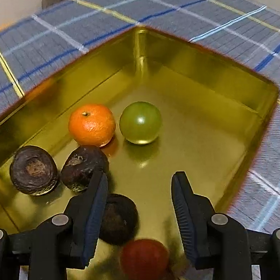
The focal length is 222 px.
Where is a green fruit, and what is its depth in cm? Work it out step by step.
Location: (140, 122)
Opposite edges: (140, 101), (140, 145)
Apparent size = 145 − 101 = 44 px
Actual size ≈ 3.7 cm
Depth = focal length × actual size / apparent size = 222 × 3.7 / 44 = 18.7 cm
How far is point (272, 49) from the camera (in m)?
0.303
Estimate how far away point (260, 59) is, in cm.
28.3
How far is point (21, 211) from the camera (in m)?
0.158
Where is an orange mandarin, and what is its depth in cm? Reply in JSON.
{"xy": [92, 126], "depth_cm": 17.6}
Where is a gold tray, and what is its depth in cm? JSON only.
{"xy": [245, 78], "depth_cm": 19.8}
